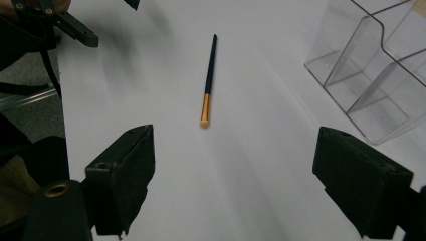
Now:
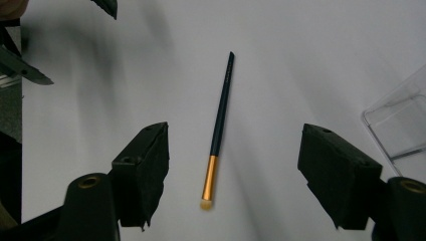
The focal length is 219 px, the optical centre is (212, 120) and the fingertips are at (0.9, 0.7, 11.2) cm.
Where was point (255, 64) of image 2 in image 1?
[232, 42]
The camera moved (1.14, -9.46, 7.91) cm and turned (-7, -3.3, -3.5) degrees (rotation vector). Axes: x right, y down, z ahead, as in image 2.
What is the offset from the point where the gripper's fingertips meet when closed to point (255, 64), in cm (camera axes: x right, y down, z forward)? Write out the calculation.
Same point in image 1: (232, 42)
Lens distortion: small
Without the rotation = (232, 42) rotated by (7, 3.3, 3.5) degrees = (252, 11)
Disparity in y = 11 − 64 = -53 px
Pixels from centre = 11 − 120 = -109 px
Depth = (focal length × move down − pixels from centre × move ahead) / disparity = (219 × (-9.46) − (-109) × 7.91) / (-53) = (-2071.74 − (-862.19)) / (-53) = -1209.55 / (-53) = 22.8 cm
Right of the camera = (x − centre x) × depth / focal length = (255 − 212) × 22.8 / 219 = 4.5 cm
Down from the camera = (y − centre y) × depth / focal length = (64 − 120) × 22.8 / 219 = -5.8 cm
From the fingertips = (right, down, depth) − fingertips = (4.5, -5.8, 22.8) − (0.9, 0.7, 11.2) = (3.6, -6.5, 11.6) cm
Between the fingers? no
